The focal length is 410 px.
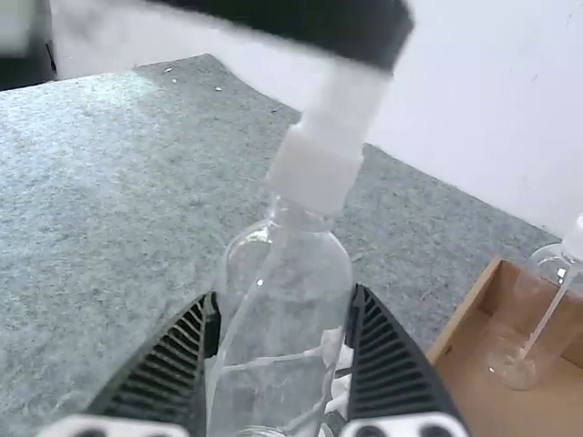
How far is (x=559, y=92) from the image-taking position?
1.413 ft

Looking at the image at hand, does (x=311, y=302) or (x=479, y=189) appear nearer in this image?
(x=311, y=302)

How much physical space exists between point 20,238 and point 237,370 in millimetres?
305

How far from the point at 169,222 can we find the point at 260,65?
0.38m

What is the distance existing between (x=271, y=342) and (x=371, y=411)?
48 mm

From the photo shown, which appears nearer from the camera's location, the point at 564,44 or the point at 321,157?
the point at 321,157

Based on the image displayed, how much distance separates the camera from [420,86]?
20.45 inches

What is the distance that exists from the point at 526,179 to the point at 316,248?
0.46m

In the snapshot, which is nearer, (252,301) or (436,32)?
(252,301)

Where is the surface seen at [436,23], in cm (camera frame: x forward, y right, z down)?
(47.5, 15.8, -22.6)

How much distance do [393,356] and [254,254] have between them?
0.05 metres

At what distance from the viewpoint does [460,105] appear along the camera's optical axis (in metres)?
0.50

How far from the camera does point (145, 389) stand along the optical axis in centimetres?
8.5

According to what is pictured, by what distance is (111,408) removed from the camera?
7.8 cm

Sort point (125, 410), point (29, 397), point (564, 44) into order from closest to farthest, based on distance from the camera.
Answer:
point (125, 410) < point (29, 397) < point (564, 44)

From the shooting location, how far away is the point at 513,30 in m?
0.43

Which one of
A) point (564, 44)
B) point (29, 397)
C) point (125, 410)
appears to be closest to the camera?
point (125, 410)

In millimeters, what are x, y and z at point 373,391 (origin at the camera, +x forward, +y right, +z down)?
(88, 16, 37)

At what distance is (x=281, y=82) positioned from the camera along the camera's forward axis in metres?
0.66

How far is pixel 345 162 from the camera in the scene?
10.9 centimetres

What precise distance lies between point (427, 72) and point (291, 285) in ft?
1.52

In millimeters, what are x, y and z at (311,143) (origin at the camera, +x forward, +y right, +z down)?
(107, 3, -20)

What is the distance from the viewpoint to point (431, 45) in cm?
49.0
